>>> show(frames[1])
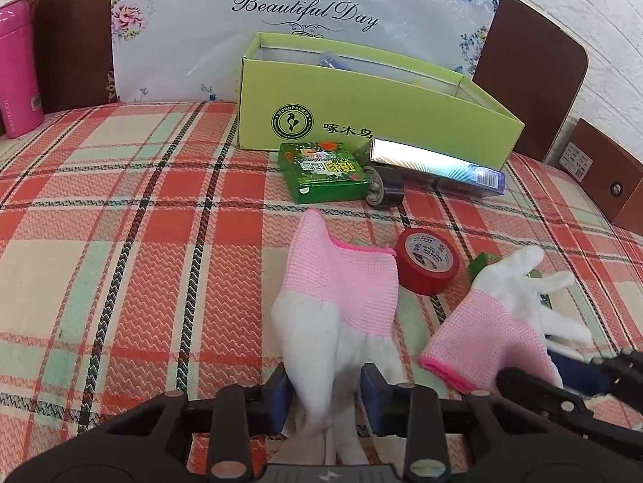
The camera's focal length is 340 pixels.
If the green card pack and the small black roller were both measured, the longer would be the green card pack.
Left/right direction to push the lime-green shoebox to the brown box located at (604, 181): right.
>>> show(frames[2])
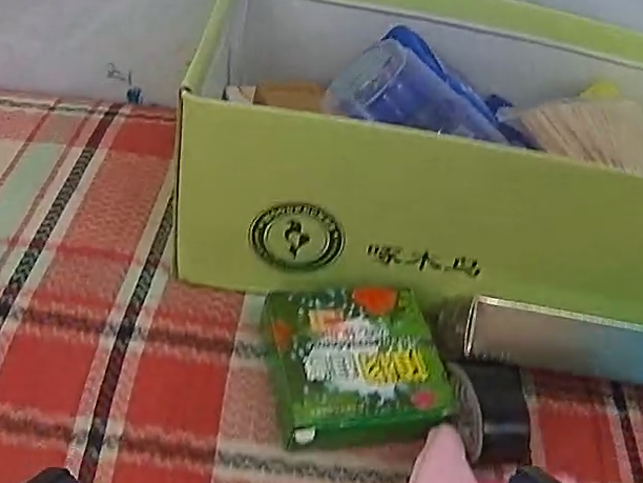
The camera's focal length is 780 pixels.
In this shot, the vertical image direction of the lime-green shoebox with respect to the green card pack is up.
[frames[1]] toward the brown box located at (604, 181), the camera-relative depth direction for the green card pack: farther
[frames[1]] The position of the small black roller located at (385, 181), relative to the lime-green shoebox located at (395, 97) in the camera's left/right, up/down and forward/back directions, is 1 cm left, 8 cm down and 0 cm back.
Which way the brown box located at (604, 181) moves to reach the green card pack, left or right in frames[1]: left.
